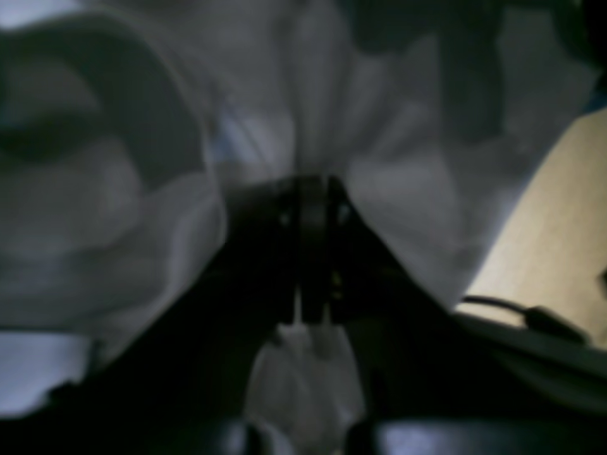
1. Please report the distance between the lens and the spot at (539, 359).
Approximately 0.5 ft.
2. Please report the distance between the lens and the spot at (606, 146).
Approximately 4.2 ft.
3. Please report the distance between the lens and the spot at (525, 238).
Approximately 3.8 ft.
4. Please report the distance between the lens and the spot at (536, 269).
Approximately 3.9 ft.
5. Please report the distance between the lens and the spot at (561, 291).
Approximately 4.0 ft.
6. Please report the distance between the lens and the spot at (597, 122).
Approximately 4.2 ft.
